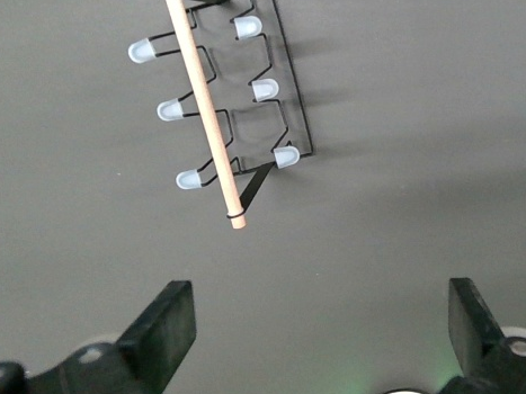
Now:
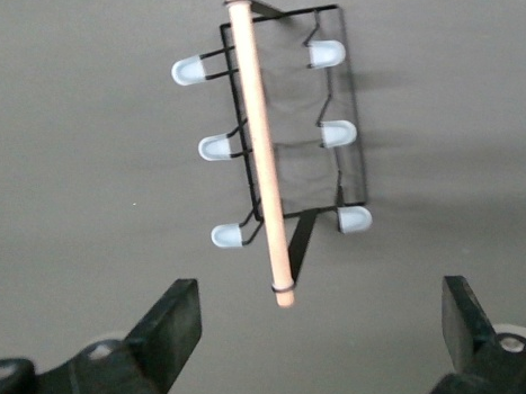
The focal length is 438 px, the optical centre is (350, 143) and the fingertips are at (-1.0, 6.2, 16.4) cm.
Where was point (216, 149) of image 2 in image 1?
[171, 111]
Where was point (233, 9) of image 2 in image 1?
out of view
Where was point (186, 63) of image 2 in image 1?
[139, 45]
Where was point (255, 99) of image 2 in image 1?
[192, 68]
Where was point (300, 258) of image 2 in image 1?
[252, 195]
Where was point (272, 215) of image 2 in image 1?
[219, 157]
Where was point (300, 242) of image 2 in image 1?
[254, 186]
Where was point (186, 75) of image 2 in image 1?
[140, 55]
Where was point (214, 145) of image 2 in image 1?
[169, 108]
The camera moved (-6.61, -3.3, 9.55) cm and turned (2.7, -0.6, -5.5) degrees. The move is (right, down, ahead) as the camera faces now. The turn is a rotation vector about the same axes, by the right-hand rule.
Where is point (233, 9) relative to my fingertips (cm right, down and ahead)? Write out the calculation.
Match in image 1: out of view, so can't triangulate
Estimated depth ≈ 29.9 cm
Right of the camera = (x - centre x) * depth / focal length = (233 - 350) * 29.9 / 438 = -8.0 cm
Down from the camera = (y - centre y) * depth / focal length = (9 - 143) * 29.9 / 438 = -9.1 cm
From the fingertips = (right, down, depth) - fingertips = (-8.0, -9.1, 29.9) - (-1.0, 6.2, 16.4) = (-7.0, -15.3, 13.5) cm
Would closing now pinch that exact spot? no
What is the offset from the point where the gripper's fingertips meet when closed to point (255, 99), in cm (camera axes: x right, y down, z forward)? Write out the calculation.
Match in image 1: (192, 68)
Lens distortion: small
Without the rotation = (192, 68) rotated by (-2.7, 0.6, 5.5) degrees = (205, 75)
Disparity in x = 205 - 255 = -50 px
Pixels from centre = 205 - 350 = -145 px
Depth = (focal length * move right - pixels from centre * move ahead) / disparity = (438 * (-6.61) - (-145) * 9.55) / (-50) = (-2895.18 - (-1384.75)) / (-50) = -1510.43 / (-50) = 30.2 cm
Right of the camera = (x - centre x) * depth / focal length = (255 - 350) * 30.2 / 438 = -6.6 cm
Down from the camera = (y - centre y) * depth / focal length = (99 - 143) * 30.2 / 438 = -3.0 cm
From the fingertips = (right, down, depth) - fingertips = (-6.6, -3.0, 30.2) - (-1.0, 6.2, 16.4) = (-5.6, -9.2, 13.8) cm
Would closing now pinch that exact spot? no
